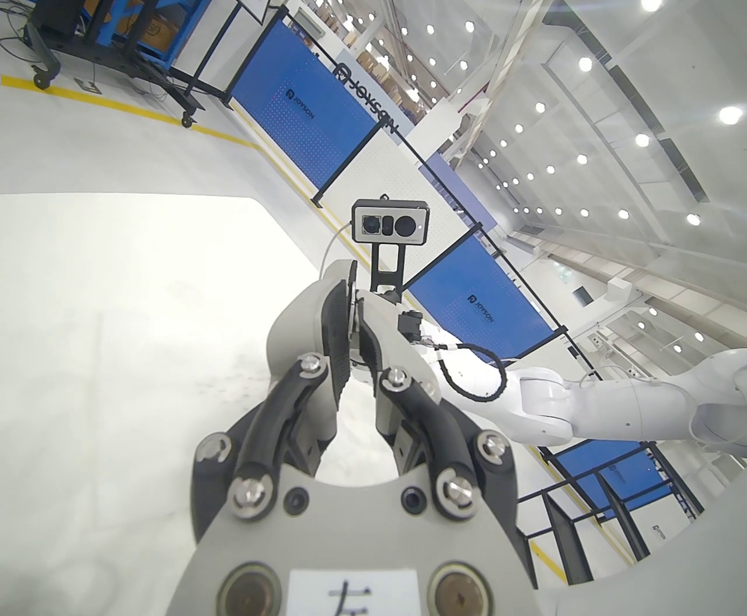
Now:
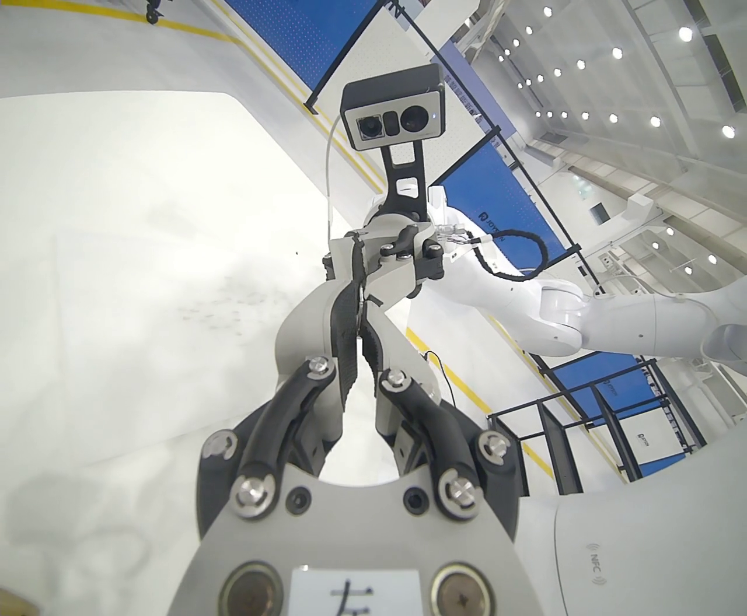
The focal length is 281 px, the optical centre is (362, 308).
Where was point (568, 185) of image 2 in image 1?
[549, 271]
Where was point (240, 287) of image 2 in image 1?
[250, 365]
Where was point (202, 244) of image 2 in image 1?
[221, 325]
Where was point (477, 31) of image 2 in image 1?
[459, 145]
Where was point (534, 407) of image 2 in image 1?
[539, 498]
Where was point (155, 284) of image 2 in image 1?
[180, 360]
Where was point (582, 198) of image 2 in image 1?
[563, 282]
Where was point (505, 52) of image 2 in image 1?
[484, 161]
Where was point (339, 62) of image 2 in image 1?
[343, 169]
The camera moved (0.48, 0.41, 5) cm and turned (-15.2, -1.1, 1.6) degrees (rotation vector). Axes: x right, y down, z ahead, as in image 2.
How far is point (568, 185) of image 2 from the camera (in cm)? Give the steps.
In image 1: (549, 271)
Lens distortion: too large to triangulate
Estimated depth ≈ 529.1 cm
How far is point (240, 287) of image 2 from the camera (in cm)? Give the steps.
In image 1: (250, 365)
Lens distortion: small
With the camera's turn undone = (250, 365) rotated by (15.2, 1.1, -1.6) degrees = (259, 292)
Shift in x = 259 - 240 = 19 px
Pixels from centre = 259 - 362 = -103 px
Depth = (focal length · move right - pixels from centre · move ahead) / shift = (281 · 0.48 - (-103) · 5) / 19 = (134.88 - (-515)) / 19 = 649.88 / 19 = 34.2 cm
